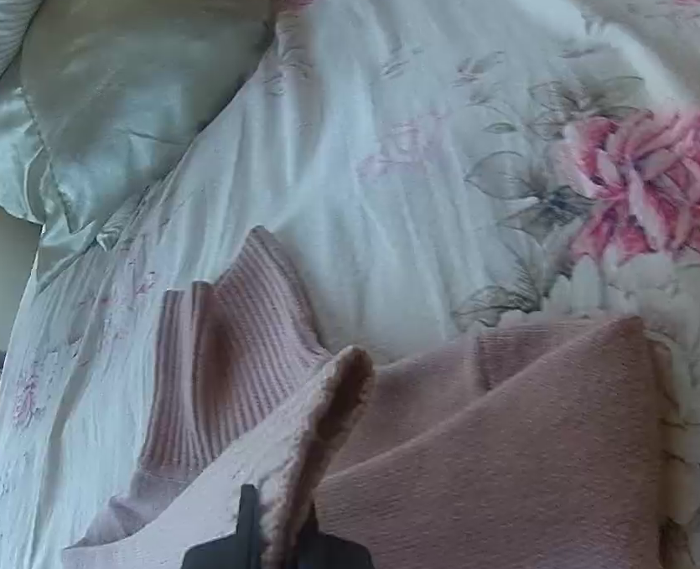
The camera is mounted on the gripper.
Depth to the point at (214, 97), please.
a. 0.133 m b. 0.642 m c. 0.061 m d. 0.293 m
b.
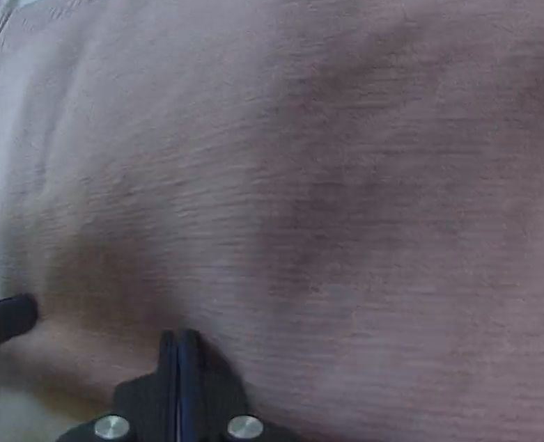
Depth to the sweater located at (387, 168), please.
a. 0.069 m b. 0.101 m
b.
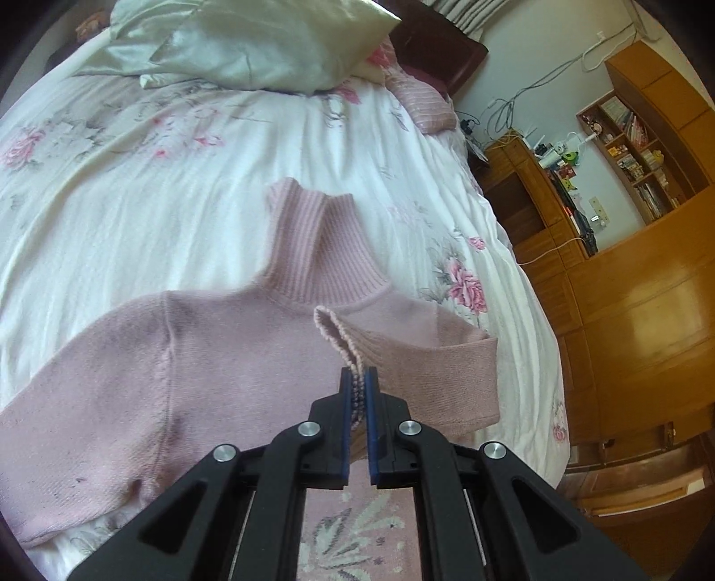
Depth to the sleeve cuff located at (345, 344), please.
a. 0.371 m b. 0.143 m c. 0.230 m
b.
